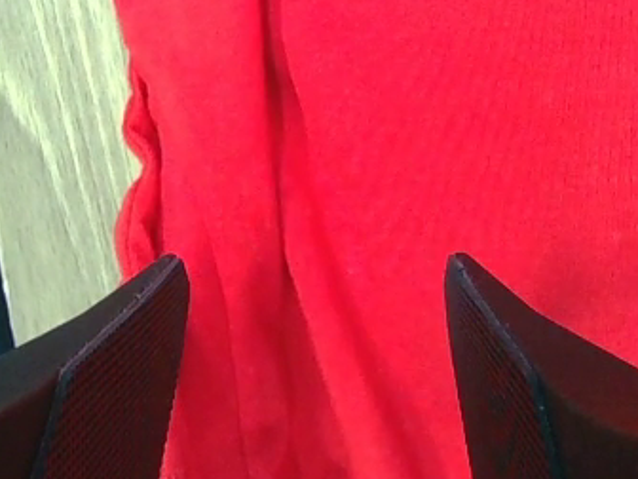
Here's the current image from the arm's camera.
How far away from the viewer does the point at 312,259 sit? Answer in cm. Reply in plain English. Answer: Relative to the camera, the point at 312,259 sits at a depth of 20.7 centimetres.
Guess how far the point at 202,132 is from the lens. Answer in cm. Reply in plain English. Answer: The point at 202,132 has a depth from the camera of 19.5 centimetres.
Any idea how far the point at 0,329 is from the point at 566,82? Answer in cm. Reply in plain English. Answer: In the real scene, the point at 0,329 and the point at 566,82 are separated by 20.8 centimetres, point to point.
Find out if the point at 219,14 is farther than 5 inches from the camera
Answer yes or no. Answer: yes
